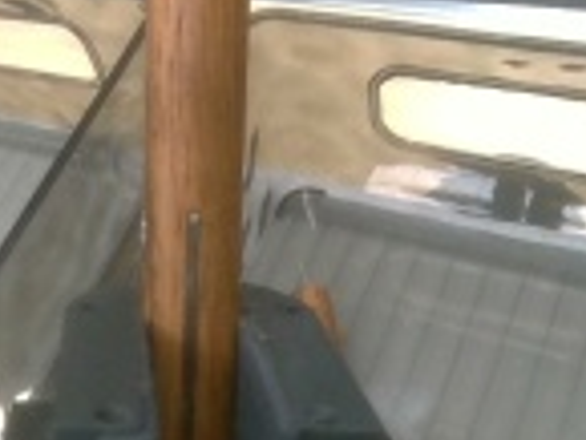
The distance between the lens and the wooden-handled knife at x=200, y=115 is 8 cm.
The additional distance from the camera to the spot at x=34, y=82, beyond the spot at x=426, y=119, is 6 cm.
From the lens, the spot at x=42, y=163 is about 33 cm away.
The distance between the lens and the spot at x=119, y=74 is 24 cm.
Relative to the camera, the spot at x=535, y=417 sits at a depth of 25 cm.
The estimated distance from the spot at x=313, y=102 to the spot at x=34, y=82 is 11 cm.
